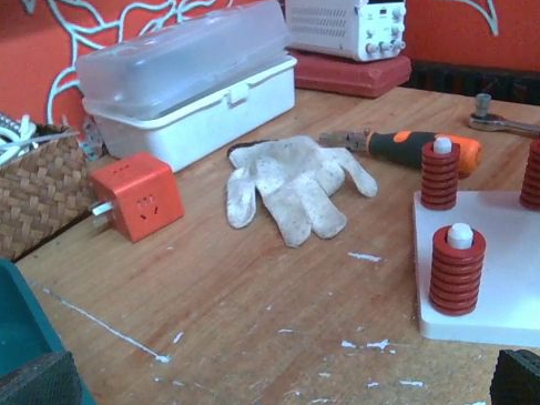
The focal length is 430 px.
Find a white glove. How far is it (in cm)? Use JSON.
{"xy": [294, 174], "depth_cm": 43.5}
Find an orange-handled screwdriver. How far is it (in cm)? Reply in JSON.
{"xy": [400, 148], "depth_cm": 45.3}
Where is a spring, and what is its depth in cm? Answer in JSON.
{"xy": [459, 244], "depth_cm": 24.7}
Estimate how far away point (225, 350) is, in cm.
29.2
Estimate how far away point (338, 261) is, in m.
0.353
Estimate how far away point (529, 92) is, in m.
0.613
